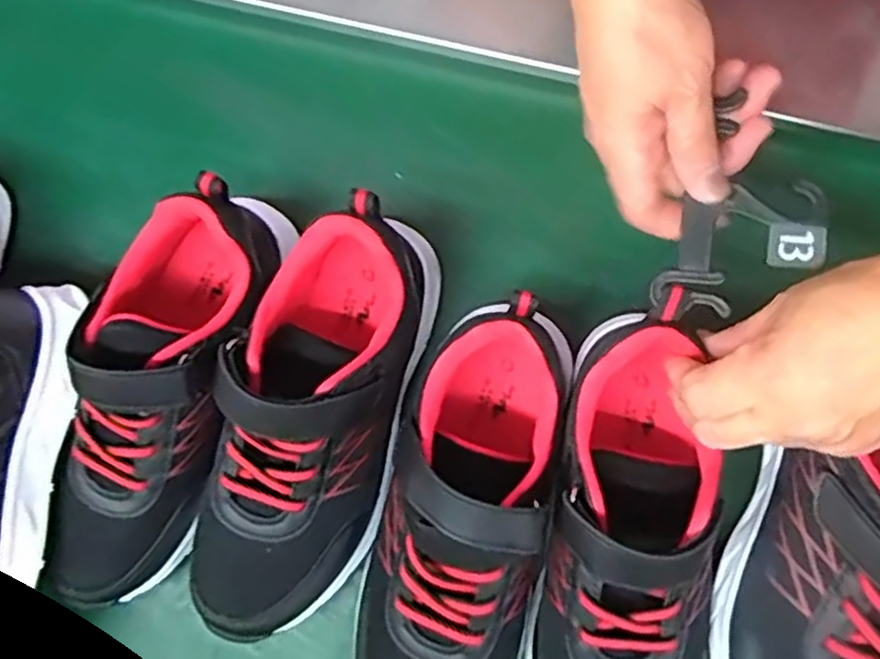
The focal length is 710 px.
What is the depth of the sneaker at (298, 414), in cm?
34.1
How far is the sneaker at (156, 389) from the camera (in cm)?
35.7
